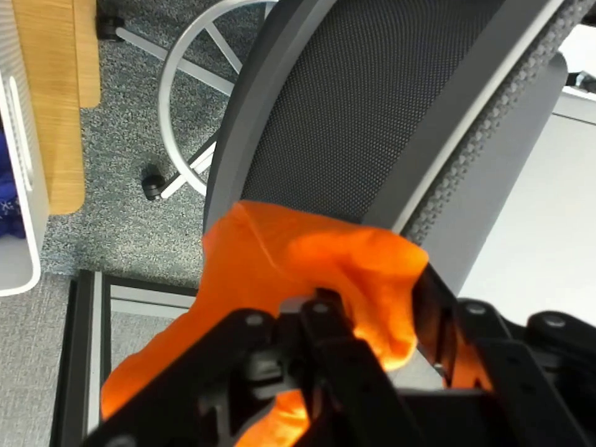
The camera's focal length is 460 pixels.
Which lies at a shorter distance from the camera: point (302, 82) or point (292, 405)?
point (292, 405)
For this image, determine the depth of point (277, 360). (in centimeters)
approximately 11.7 cm
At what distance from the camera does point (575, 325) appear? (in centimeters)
approximately 11.9 cm
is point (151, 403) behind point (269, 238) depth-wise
no
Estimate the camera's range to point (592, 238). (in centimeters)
approximately 139.8 cm
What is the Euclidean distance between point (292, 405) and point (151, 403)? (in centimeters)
approximately 5.2 cm
